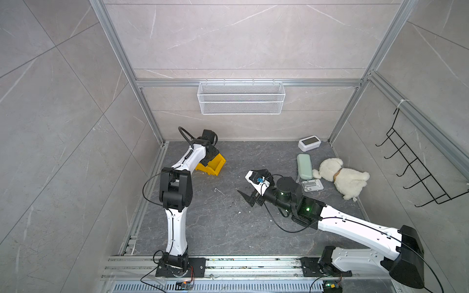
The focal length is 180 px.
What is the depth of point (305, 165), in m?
1.064
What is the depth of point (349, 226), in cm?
47.1
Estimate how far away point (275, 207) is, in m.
0.930
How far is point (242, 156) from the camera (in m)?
1.154
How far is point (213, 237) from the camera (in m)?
0.832
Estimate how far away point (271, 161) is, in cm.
112.6
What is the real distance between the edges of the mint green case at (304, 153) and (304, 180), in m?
0.179
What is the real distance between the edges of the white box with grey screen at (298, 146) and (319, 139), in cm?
15.6
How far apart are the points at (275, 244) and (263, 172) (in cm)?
38.6
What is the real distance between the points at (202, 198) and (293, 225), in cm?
48.6
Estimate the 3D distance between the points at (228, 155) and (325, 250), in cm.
72.1
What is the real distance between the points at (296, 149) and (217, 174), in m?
0.559
